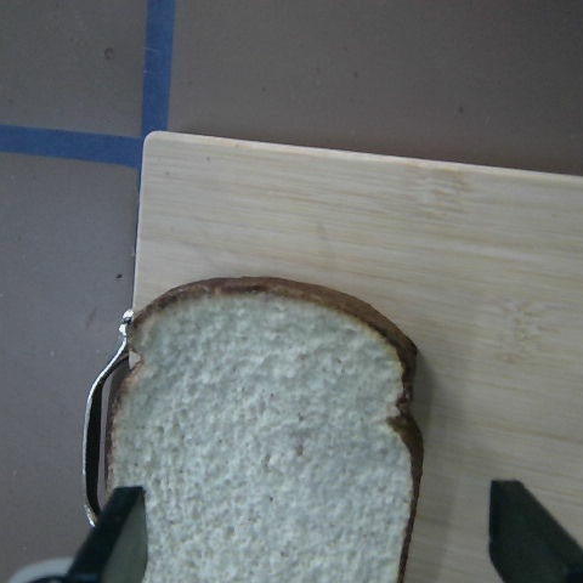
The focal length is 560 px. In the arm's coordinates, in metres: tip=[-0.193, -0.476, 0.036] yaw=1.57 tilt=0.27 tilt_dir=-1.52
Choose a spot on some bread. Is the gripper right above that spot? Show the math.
Bread: pixel (262, 425)
Going straight down, the gripper lands at: (321, 476)
Error right in the picture ≈ -0.018 m
Error up in the picture ≈ 0.014 m
Picture right, in the arm's axes = (cos(yaw), sin(yaw)) = (cos(1.57), sin(1.57)) = (0.001, 1.000)
Picture up, in the arm's axes = (-sin(yaw), cos(yaw)) = (-1.000, 0.001)
Move = error right × picture right + error up × picture up = -0.018 × (0.001, 1.000) + 0.014 × (-1.000, 0.001) = (-0.014, -0.018) m
Target = tip + move = (-0.193, -0.476) + (-0.014, -0.018) = (-0.207, -0.494) m
Length of the move = √((-0.014)² + (-0.018)²) = 0.023 m
Lined up (within 0.02 m)? 0.023 ≥ 0.02, so no
